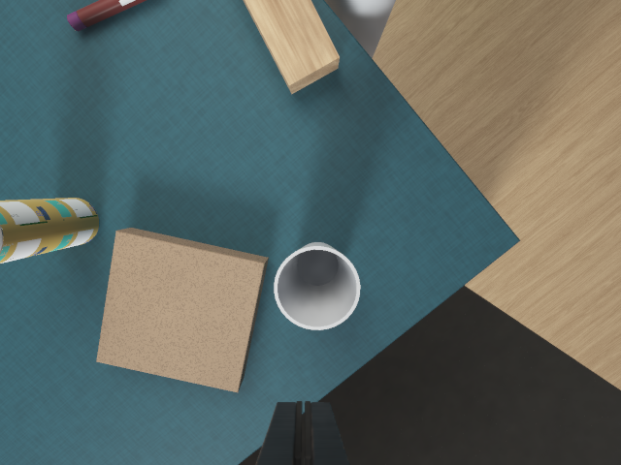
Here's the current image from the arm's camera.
camera depth of the cup located at (316, 287) (inches) = 16.0
the can located at (45, 226) camera range (inches) = 12.9
the block located at (295, 40) distance from viewpoint (inches) = 13.9
the box located at (180, 308) observed depth (inches) = 15.3
depth reading for the spot at pixel (114, 26) (inches) = 15.2
